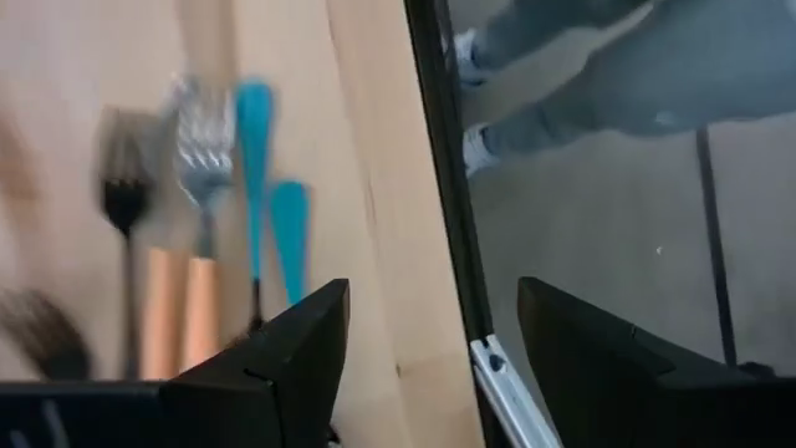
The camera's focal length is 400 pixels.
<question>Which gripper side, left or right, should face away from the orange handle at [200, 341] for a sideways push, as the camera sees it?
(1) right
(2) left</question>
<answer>(1)</answer>
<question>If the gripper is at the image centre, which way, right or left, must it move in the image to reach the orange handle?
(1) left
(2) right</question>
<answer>(1)</answer>
